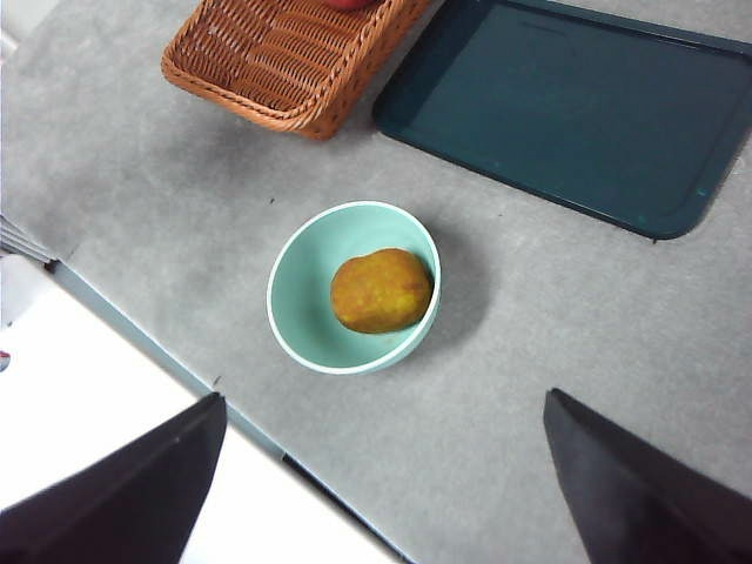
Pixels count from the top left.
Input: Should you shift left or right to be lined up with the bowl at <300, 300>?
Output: Left.
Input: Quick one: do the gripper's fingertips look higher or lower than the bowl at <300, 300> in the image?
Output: Lower.
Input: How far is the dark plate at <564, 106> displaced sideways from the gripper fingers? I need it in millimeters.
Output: Right 136 mm.
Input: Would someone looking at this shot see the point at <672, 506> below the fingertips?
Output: Yes.
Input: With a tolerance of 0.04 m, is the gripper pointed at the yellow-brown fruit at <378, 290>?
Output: No.
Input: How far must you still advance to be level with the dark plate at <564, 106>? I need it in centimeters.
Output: 32.1 cm.
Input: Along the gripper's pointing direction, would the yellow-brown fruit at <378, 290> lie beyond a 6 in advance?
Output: Yes.
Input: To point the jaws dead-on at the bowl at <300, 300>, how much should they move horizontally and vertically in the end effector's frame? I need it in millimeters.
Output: Left 62 mm and down 78 mm.
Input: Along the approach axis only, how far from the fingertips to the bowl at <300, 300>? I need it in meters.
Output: 0.244 m.
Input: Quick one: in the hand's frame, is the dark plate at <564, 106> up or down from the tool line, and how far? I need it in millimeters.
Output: Up 49 mm.
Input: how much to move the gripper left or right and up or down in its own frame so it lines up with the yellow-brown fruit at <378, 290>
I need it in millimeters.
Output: Left 5 mm and down 59 mm.
